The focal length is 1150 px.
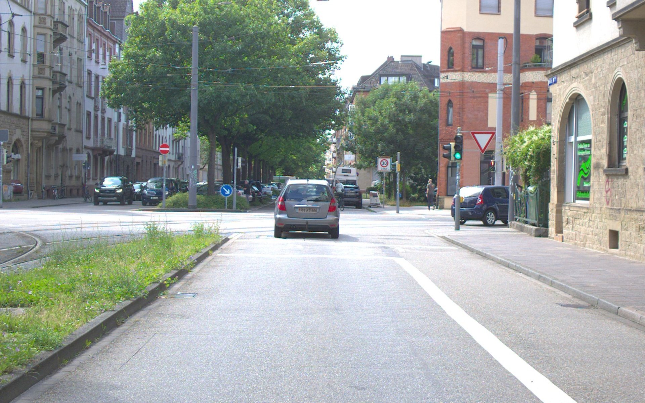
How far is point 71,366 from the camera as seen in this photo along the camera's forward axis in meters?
9.60

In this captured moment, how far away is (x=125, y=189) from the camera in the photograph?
71537 millimetres

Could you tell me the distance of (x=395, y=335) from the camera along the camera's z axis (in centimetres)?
1153

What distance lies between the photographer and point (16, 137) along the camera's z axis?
71325mm

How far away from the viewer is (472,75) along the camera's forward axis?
69059 millimetres

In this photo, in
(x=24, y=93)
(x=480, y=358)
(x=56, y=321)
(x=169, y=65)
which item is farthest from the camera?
(x=24, y=93)

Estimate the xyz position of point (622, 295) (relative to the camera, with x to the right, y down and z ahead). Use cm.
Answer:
(422, 136, 1608)

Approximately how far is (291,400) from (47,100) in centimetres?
7267

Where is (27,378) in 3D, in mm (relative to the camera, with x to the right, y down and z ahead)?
(-2095, 1286, 8236)

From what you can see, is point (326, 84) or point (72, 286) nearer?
point (72, 286)

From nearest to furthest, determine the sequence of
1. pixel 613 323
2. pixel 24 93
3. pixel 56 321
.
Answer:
pixel 56 321 < pixel 613 323 < pixel 24 93

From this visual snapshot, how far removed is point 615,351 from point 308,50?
5955 cm

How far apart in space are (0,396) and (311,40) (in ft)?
227

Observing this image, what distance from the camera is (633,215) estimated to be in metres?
23.5

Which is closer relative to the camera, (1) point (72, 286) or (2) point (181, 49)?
(1) point (72, 286)

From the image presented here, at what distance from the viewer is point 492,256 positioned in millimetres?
25185

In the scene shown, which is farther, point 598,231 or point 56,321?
point 598,231

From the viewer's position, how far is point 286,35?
6633 centimetres

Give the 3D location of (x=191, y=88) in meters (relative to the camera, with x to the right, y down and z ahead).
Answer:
(-7.36, -6.20, 65.69)

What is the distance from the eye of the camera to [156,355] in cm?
1014

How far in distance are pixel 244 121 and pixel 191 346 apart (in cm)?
6412

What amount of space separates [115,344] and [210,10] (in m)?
53.3

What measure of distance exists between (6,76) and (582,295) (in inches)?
2192
